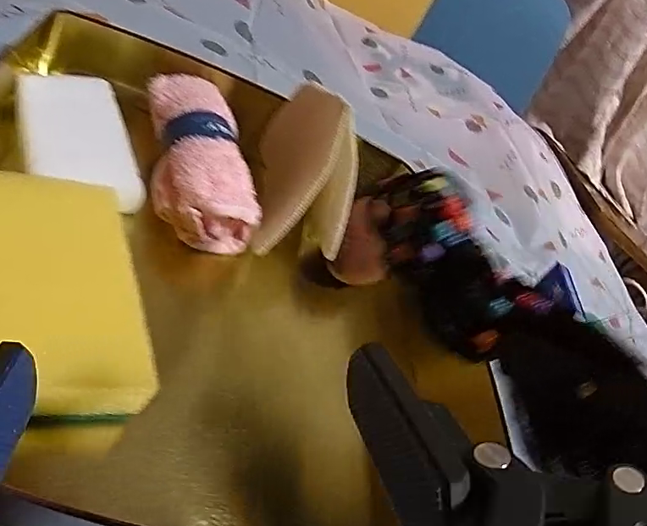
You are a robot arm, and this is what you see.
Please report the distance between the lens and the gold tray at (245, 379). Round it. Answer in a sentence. Its depth is about 24 cm.
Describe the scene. A shiny gold tray holds a yellow sponge, a white block, a rolled pink cloth with a dark blue band, and some beige pads. Beside the pads is a blurry dark item with multicolored patches, and the dark jaws of a gripper reach in from the bottom. The tray sits on a white cloth with a scattered leaf-like and dotted pattern.
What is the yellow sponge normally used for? It is normally used for scrubbing and cleaning dishes or surfaces.
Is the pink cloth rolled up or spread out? Rolled up
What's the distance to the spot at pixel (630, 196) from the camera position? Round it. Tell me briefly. About 149 cm.
